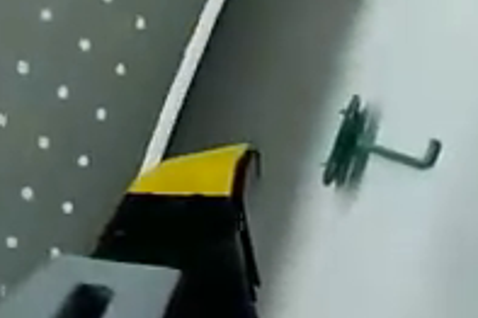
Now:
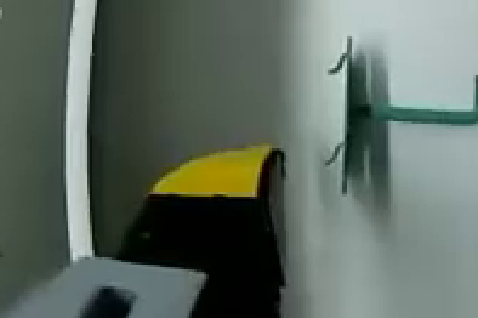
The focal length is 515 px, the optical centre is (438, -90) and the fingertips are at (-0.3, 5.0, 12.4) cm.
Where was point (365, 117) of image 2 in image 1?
[355, 149]
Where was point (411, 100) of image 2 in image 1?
[388, 144]
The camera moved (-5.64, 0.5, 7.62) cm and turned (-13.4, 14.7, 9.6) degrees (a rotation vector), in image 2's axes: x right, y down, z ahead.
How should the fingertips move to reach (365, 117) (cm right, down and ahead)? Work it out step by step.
In image 1: (355, 149)
Lens distortion: significant, but it mostly cancels in the depth
Without the rotation = (355, 149) rotated by (13.4, -14.7, -9.6) degrees = (255, 46)
Disparity in x = 255 − 365 = -110 px
Pixels from centre = 255 − 438 = -183 px
Depth = (focal length × move right − pixels from centre × move ahead) / disparity = (515 × (-5.64) − (-183) × 7.62) / (-110) = (-2904.6 − (-1394.46)) / (-110) = -1510.14 / (-110) = 13.7 cm
Right of the camera ≈ -2.1 cm
Down from the camera ≈ 5.9 cm
From the fingertips = (right, down, depth) − fingertips = (-2.1, 5.9, 13.7) − (-0.3, 5.0, 12.4) = (-1.8, 0.9, 1.3) cm
Is that point where the fingertips would close? maybe
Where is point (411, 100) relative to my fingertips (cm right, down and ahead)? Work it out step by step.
In image 1: (388, 144)
Lens distortion: significant, but it mostly cancels in the depth
Without the rotation = (388, 144) rotated by (13.4, -14.7, -9.6) degrees = (287, 34)
Disparity in x = 287 − 411 = -124 px
Pixels from centre = 287 − 438 = -151 px
Depth = (focal length × move right − pixels from centre × move ahead) / disparity = (515 × (-5.64) − (-151) × 7.62) / (-124) = (-2904.6 − (-1150.62)) / (-124) = -1753.98 / (-124) = 14.1 cm
Right of the camera ≈ -0.8 cm
Down from the camera ≈ 5.5 cm
From the fingertips = (right, down, depth) − fingertips = (-0.8, 5.5, 14.1) − (-0.3, 5.0, 12.4) = (-0.5, 0.5, 1.7) cm
Is that point where the fingertips would close? no
